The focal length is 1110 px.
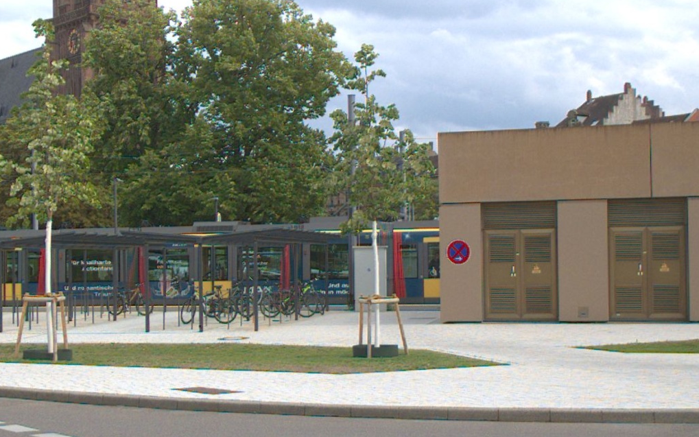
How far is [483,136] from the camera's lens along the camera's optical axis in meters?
27.8

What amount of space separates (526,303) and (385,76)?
8.80 m

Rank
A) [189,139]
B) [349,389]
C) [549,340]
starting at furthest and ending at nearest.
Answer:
[189,139], [549,340], [349,389]

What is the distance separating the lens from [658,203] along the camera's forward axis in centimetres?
2736

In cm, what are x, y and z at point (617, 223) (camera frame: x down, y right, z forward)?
(12, 651, 2749)

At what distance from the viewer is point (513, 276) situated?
27.9 metres

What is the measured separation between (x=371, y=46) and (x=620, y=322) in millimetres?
9488

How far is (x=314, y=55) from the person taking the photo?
239 feet

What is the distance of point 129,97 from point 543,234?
53.1 metres

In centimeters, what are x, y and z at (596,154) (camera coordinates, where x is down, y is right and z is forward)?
(-148, 595, 2732)

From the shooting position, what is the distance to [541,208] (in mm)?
27831

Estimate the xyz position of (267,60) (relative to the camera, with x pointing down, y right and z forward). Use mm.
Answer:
(-10323, -5644, 75547)

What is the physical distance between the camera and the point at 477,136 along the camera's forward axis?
27.9 meters

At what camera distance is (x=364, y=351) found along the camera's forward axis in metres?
21.2

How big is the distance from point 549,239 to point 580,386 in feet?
47.1

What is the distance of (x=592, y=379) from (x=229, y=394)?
491 centimetres

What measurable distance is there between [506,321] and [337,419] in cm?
1710

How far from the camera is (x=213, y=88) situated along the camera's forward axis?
2889 inches

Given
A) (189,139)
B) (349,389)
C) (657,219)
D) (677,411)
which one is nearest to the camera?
(677,411)

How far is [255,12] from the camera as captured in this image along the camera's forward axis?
72.2m

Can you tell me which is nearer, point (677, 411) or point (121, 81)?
point (677, 411)

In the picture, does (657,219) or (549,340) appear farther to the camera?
(657,219)
